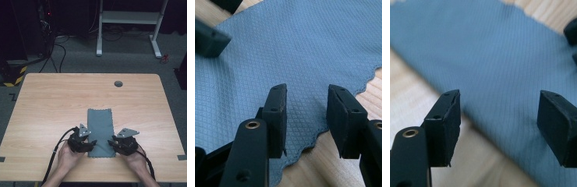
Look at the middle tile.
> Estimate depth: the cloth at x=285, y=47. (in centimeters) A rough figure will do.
14
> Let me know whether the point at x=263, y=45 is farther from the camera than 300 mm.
nope
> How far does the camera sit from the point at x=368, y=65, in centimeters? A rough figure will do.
13
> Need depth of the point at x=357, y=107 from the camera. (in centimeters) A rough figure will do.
7
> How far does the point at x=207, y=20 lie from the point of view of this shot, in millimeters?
164
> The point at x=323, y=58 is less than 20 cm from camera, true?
yep
